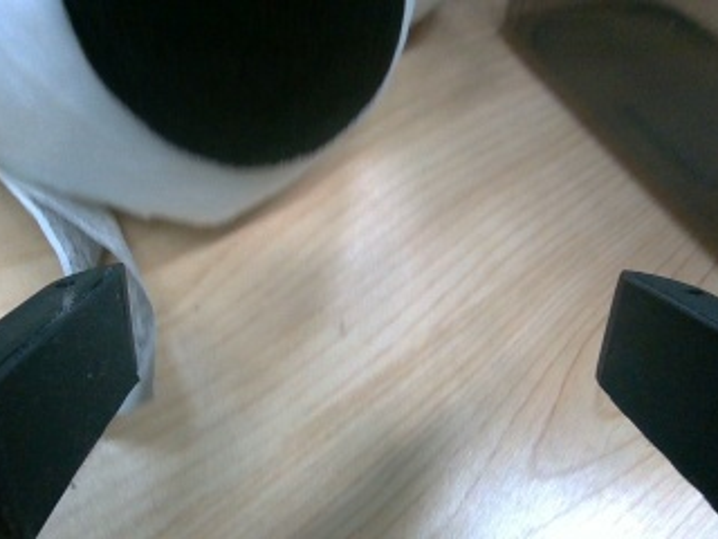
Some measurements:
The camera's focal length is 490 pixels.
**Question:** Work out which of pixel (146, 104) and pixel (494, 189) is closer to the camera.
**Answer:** pixel (146, 104)

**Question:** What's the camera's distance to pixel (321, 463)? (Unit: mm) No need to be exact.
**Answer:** 121 millimeters

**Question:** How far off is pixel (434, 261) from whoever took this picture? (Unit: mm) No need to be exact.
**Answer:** 160 millimeters

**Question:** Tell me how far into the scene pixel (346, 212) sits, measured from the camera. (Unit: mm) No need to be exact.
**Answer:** 163 millimeters

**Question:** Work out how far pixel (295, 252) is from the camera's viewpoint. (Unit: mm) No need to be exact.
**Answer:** 151 millimeters

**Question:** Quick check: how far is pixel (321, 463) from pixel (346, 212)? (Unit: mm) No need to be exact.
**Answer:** 80 millimeters

